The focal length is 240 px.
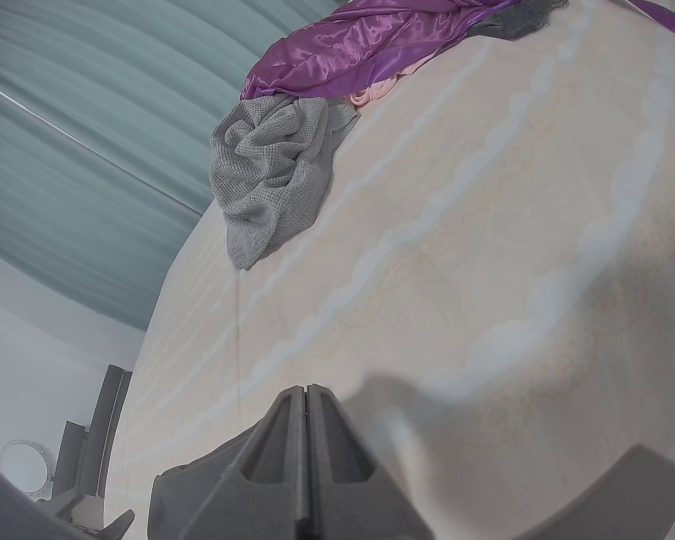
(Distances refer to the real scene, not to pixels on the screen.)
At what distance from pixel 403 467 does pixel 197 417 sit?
225mm

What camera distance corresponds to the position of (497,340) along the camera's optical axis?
0.080m

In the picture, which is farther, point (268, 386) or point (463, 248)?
point (268, 386)

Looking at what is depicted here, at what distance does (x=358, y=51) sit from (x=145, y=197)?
1.641m

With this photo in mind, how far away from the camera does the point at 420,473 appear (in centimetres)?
7.3

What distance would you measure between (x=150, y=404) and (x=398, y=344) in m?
0.522

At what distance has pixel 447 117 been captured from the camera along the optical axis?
150 millimetres

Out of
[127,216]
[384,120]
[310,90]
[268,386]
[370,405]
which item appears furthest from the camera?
[127,216]

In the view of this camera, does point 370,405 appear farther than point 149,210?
No

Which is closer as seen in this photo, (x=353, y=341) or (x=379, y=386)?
(x=379, y=386)

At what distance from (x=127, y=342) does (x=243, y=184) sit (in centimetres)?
262.2

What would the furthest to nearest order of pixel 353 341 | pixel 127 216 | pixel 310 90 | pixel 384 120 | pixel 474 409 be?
pixel 127 216 → pixel 310 90 → pixel 384 120 → pixel 353 341 → pixel 474 409

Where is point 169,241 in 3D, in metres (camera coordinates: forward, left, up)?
(1.468, 1.212, 0.211)

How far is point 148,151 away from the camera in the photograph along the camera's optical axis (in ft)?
3.477

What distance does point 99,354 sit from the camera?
146.4 cm

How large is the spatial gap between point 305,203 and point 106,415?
247.7 centimetres

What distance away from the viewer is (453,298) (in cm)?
10.0

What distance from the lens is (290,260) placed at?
0.691 feet

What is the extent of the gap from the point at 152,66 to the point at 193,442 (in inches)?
63.28

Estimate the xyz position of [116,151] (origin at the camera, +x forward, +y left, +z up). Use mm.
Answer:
(973, 1307, 728)

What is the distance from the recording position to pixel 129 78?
0.760 metres

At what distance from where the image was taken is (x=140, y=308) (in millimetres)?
1775

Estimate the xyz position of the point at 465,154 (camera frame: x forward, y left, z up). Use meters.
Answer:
(0.127, -0.077, 0.067)
